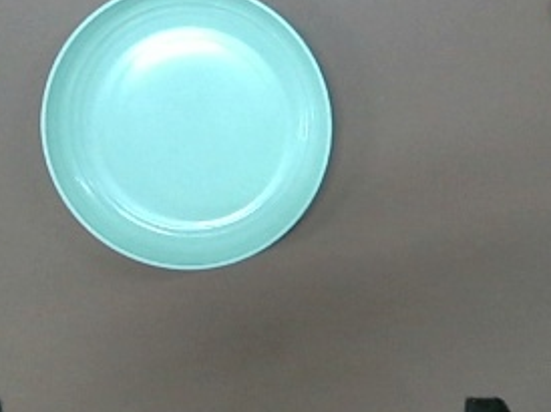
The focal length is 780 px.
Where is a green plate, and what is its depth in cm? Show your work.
Pixel: (188, 117)
Endpoints: (41, 125), (330, 125)
Size in pixels = 330 - 41 = 289 px
Actual size: about 19.7 cm
Distance from the camera = focal length * actual size / size in pixels = 780 * 19.7 / 289 = 53.2 cm
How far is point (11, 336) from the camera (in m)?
0.570
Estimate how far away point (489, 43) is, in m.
0.548
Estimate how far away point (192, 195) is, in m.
0.552
